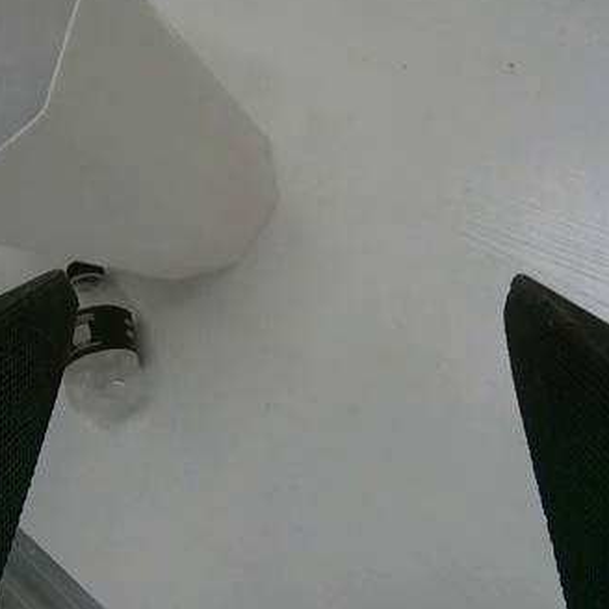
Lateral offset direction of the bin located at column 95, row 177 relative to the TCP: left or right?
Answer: Should be left.
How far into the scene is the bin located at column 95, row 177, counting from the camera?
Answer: Roughly 16.3 inches.
